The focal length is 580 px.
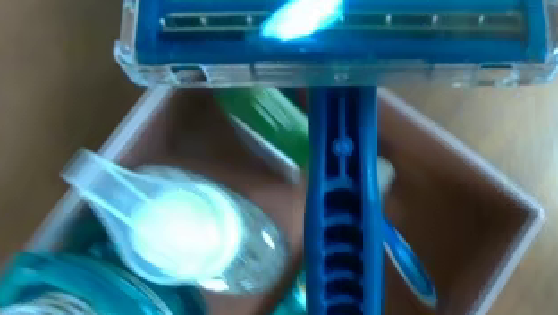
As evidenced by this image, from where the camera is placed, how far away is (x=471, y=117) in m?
0.371

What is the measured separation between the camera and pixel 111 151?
29.1 cm

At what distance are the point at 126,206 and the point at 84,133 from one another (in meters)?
0.190

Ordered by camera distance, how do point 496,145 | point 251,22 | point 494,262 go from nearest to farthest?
point 251,22 → point 494,262 → point 496,145

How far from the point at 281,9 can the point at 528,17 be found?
1.31 inches

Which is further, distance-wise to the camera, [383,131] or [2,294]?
[383,131]

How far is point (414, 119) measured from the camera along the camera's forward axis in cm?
28.1

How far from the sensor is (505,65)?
7.4 cm

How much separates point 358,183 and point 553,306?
331 mm

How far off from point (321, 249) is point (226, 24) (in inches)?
1.34

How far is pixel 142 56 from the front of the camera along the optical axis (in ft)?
0.265

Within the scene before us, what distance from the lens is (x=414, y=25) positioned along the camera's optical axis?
7.6 centimetres

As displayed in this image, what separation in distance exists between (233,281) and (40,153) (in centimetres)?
18.4

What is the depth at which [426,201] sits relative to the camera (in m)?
0.364

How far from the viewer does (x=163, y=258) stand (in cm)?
20.6

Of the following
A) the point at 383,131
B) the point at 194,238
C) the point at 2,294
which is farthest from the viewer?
the point at 383,131

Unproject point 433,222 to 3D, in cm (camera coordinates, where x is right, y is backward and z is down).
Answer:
(9.9, -36.2, 4.2)

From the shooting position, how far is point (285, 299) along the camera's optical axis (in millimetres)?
354

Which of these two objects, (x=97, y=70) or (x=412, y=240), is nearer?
(x=412, y=240)

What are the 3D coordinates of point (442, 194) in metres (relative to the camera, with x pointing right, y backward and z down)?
(0.105, -0.363, 0.024)

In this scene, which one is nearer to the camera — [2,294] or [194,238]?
[194,238]

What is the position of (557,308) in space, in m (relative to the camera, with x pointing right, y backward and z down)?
(0.180, -0.355, 0.098)
